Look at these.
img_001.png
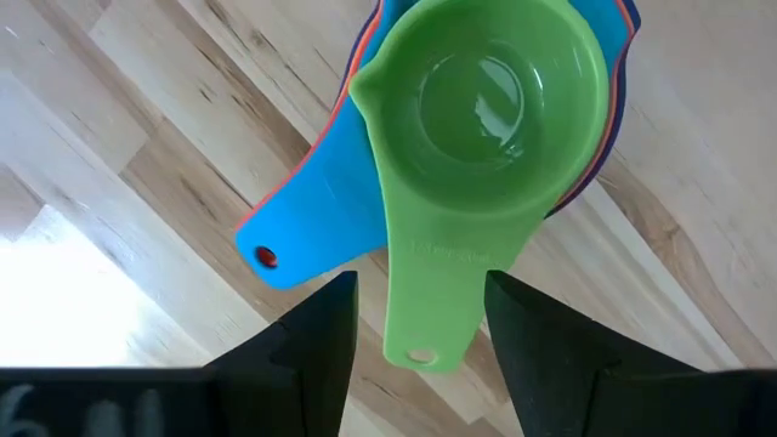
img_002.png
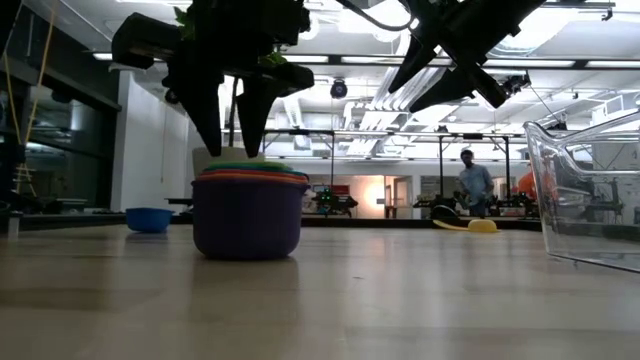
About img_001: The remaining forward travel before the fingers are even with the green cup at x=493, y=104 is 22 mm.
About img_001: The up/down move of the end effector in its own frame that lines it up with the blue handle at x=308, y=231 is 8 mm up.
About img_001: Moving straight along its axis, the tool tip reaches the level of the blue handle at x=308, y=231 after 24 mm.
